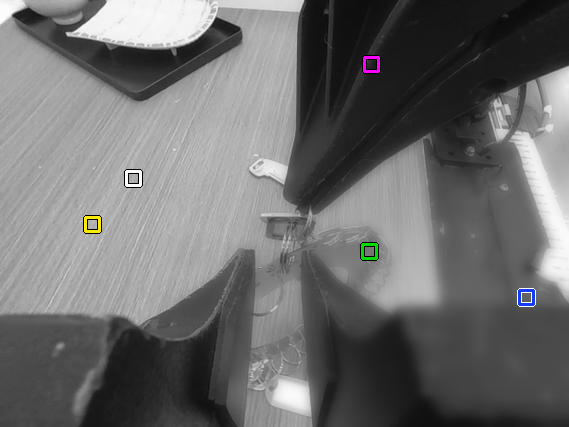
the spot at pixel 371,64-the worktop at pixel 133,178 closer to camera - The spot at pixel 371,64.
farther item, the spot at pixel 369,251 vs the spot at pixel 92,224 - The spot at pixel 92,224.
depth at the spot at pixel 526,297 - 291 mm.
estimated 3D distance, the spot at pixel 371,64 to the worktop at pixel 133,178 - 348 mm.
